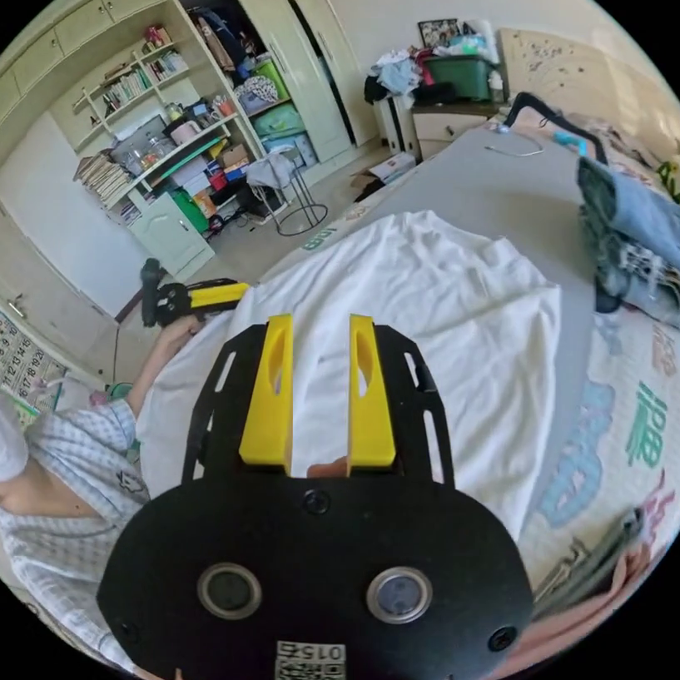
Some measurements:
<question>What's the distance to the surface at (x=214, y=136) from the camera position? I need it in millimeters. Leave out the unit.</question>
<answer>1445</answer>
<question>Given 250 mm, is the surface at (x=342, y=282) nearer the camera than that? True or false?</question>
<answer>false</answer>
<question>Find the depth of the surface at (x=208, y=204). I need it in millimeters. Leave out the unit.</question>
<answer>1947</answer>
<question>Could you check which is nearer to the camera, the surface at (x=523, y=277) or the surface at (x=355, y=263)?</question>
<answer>surface at (x=523, y=277)</answer>
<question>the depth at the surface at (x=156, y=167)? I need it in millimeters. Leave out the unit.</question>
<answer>1228</answer>
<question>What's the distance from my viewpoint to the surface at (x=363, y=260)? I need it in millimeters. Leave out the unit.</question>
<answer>421</answer>
